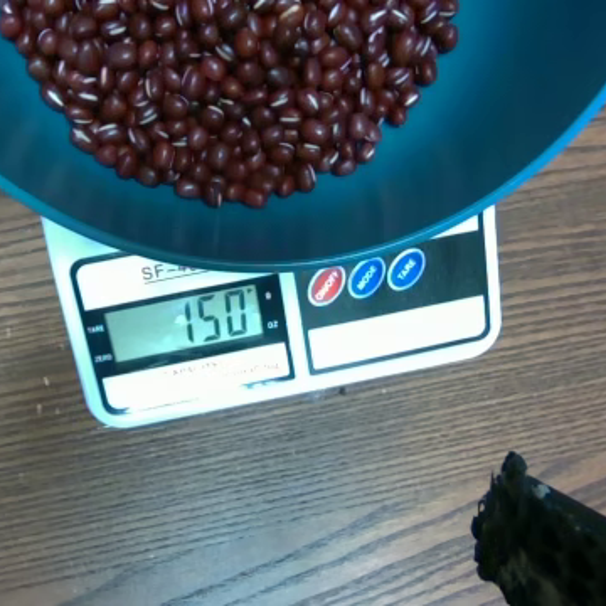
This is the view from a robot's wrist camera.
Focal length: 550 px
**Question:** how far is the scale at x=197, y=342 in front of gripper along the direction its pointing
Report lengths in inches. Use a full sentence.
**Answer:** Only counting the approach direction, the scale at x=197, y=342 is forward of the fingertip plane by 3.7 inches.

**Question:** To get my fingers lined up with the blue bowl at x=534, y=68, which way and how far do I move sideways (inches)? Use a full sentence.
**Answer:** Measured sideways from the fingers, the position of the blue bowl at x=534, y=68 is 2.7 inches to the right.

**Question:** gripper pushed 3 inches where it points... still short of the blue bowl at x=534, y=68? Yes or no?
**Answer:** No

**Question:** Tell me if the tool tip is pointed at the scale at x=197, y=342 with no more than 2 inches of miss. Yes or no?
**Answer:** Yes

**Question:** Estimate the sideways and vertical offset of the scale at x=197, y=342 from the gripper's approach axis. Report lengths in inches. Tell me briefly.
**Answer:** It's 0.5 inches to the left and 0.9 inches down.

